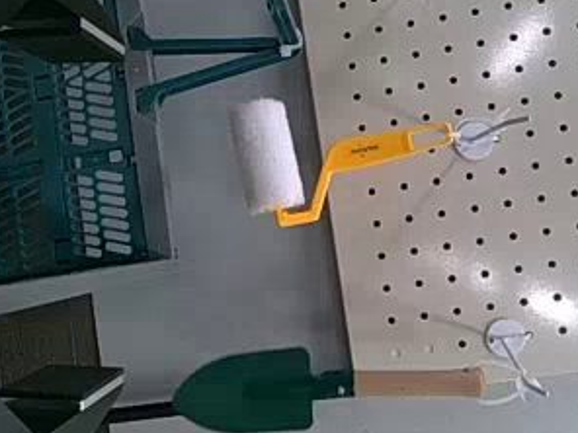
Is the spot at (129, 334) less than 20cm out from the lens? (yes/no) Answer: no
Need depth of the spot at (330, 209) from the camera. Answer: 38.1cm
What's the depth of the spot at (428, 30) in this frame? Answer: 36.8cm
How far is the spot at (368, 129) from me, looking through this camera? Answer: 37.6cm
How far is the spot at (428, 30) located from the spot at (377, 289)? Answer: 23.8cm
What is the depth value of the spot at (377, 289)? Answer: 37.2cm
